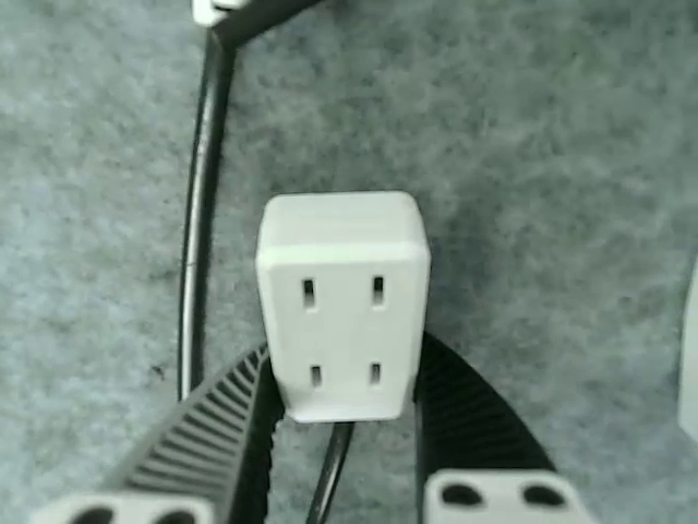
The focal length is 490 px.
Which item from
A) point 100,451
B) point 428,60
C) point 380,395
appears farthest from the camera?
point 100,451

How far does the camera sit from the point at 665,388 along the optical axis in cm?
12.0

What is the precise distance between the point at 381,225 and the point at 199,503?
52 millimetres

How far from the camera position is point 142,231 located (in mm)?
98

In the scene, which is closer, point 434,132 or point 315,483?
point 434,132

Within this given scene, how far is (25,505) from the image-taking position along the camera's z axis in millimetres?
135

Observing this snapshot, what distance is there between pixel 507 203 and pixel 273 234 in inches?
1.81

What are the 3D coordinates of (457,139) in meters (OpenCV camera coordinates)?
(0.020, -0.023, 0.090)

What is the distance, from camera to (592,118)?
0.089 m

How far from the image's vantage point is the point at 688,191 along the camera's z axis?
96 mm

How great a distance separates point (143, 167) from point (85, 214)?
0.053ft

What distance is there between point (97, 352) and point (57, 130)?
0.050 meters

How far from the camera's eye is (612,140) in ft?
0.298

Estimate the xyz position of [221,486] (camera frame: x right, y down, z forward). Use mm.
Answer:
(-19, 34, 76)

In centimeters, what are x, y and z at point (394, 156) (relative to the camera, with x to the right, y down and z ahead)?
(0.9, -2.0, 9.2)

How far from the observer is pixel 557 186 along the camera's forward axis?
0.095 metres

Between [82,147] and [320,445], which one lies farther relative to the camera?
[320,445]

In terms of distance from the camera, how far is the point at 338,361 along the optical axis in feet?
0.322

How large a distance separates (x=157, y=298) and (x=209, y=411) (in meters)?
0.029

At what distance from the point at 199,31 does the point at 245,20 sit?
0.038 feet

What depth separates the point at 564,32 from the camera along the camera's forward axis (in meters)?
0.082

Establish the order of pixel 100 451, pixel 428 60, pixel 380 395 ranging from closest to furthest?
pixel 428 60 < pixel 380 395 < pixel 100 451
